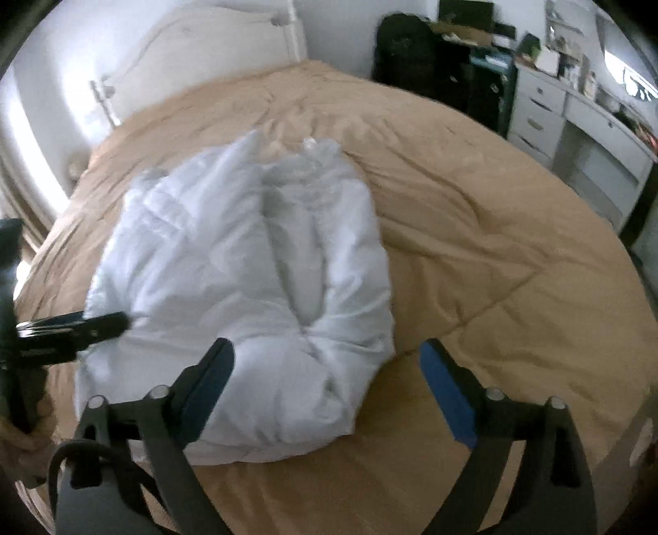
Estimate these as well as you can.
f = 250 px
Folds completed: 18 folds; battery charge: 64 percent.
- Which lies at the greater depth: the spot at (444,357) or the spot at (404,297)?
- The spot at (404,297).
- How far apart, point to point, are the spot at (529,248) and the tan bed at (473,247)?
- 8.2cm.
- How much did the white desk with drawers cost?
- Can't tell from the photo
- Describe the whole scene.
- A puffy white piece of bedding lies on a bed with a tan cover and a white headboard. Dark gripper jaws reach in from the bottom edge, and another dark device is at the left with a hand near it. In the background there is a white desk with drawers, a black backpack and some clutter.
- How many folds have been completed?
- 18 folds have been completed.
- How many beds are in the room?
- One bed
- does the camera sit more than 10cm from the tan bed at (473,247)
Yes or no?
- Yes.
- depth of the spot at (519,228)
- 24.0cm.
